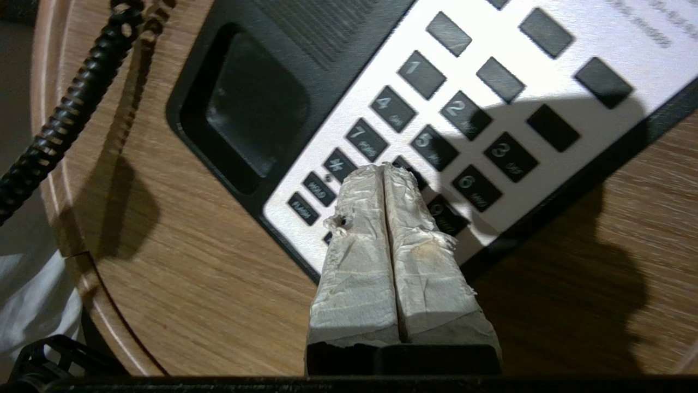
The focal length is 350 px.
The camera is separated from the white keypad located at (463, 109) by 11.3cm.
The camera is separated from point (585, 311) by 14.4cm.
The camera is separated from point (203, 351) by 21.8cm.
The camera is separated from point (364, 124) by 12.7cm.
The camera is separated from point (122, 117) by 20.7cm.
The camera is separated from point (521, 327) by 15.3cm.
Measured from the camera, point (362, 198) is 10.2cm away.
